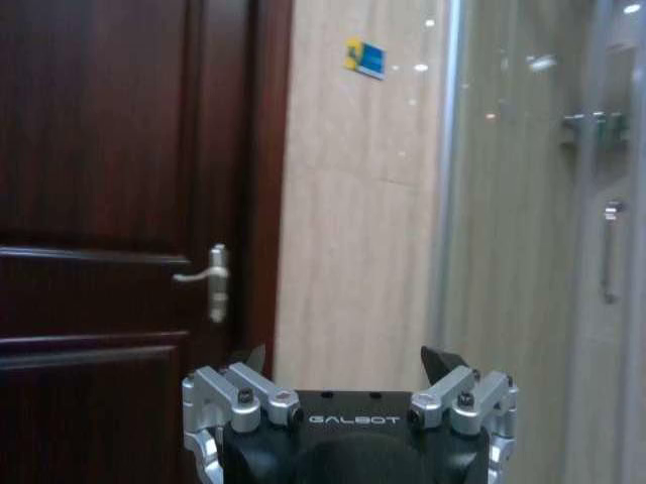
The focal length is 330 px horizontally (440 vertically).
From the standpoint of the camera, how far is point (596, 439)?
2.204 feet

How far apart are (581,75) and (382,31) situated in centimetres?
48.4

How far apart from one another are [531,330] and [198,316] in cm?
81.1

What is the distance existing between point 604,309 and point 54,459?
1.17 meters

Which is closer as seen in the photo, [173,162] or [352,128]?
[173,162]

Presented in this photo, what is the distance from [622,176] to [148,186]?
1.01 meters

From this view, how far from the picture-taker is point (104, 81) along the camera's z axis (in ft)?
2.34

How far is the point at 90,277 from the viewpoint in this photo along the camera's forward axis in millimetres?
709

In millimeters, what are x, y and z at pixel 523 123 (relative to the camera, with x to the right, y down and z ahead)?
(503, -235, 846)

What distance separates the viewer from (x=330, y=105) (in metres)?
0.86

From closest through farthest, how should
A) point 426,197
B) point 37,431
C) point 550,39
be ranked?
point 37,431 → point 550,39 → point 426,197

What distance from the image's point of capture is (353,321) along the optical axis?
0.91 meters

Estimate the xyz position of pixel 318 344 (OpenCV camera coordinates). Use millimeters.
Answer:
(-26, 195, 861)

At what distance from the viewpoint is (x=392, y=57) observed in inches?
37.12

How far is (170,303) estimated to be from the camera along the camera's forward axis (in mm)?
783

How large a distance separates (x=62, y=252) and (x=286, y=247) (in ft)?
1.55

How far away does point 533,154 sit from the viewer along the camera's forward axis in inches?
32.45

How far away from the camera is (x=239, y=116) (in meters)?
0.84

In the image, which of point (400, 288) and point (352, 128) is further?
point (400, 288)

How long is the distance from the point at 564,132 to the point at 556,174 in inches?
2.85

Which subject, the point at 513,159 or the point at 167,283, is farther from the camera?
the point at 513,159

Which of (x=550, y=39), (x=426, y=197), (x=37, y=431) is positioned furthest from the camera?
(x=426, y=197)

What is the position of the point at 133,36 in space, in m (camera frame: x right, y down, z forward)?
(-0.437, -0.350, 0.735)
